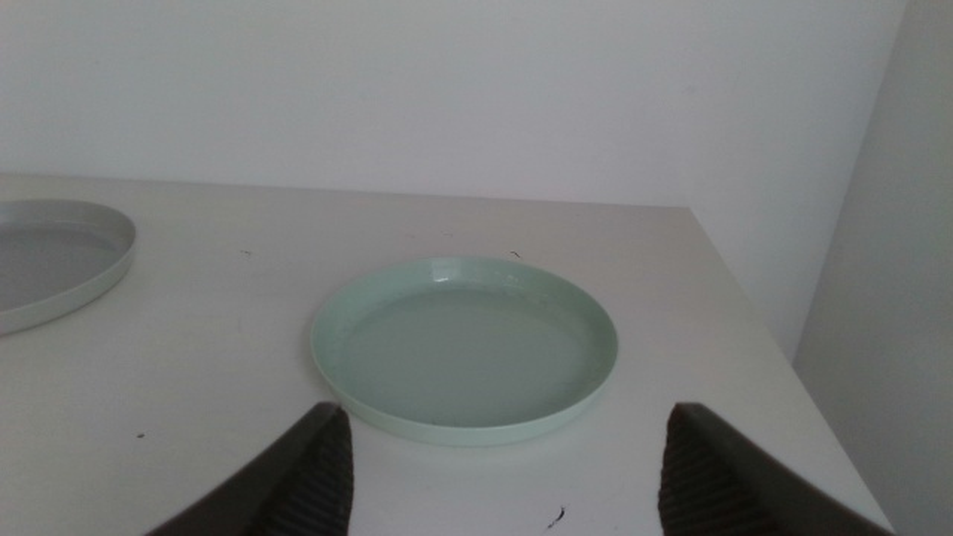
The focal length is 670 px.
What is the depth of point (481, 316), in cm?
45.9
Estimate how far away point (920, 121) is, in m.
0.547
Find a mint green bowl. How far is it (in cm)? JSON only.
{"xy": [465, 344], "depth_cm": 42.8}
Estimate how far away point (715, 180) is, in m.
0.644
